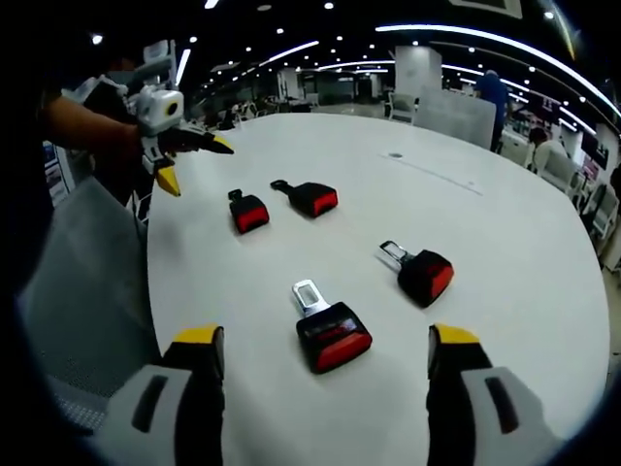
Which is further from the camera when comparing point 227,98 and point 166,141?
point 227,98

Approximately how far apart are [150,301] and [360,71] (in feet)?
22.668

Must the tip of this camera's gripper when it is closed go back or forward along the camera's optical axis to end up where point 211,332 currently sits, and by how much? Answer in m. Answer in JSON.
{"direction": "back", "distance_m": 0.032}

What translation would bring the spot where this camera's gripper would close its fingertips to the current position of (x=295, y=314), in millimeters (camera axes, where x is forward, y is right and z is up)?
(53, -24, -8)

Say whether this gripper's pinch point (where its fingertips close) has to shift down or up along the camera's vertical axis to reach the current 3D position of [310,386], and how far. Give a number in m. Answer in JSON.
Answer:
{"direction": "down", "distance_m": 0.052}

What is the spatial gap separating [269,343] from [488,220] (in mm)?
365

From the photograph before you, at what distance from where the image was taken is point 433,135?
725mm

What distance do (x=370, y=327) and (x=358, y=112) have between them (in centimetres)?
606.0

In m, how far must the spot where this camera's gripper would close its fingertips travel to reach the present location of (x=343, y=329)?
0.021

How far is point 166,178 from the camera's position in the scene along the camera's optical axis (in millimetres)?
215

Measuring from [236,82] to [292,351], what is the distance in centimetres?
699.9

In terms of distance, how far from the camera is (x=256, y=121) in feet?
4.411

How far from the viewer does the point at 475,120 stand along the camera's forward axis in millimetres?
665

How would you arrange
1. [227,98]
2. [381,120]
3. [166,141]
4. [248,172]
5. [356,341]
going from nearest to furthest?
[356,341] → [166,141] → [248,172] → [381,120] → [227,98]

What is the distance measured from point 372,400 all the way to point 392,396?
16mm

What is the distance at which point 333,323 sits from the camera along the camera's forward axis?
14.4 centimetres

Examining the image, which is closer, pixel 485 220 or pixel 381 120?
pixel 485 220

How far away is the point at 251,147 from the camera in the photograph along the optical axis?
2.220 feet

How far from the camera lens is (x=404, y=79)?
13.204 feet

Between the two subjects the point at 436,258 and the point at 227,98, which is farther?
the point at 227,98

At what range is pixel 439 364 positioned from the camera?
0.066 metres

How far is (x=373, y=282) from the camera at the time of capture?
0.199m

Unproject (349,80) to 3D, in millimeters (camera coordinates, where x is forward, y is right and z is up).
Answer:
(4856, 983, 4850)

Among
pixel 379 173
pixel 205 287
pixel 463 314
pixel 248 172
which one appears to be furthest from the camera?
pixel 248 172

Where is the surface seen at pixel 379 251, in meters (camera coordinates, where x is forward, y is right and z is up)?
(0.231, 0.072, -0.016)

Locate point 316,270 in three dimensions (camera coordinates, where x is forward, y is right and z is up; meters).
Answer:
(0.218, -0.001, -0.034)

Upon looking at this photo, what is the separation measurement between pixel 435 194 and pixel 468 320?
0.246m
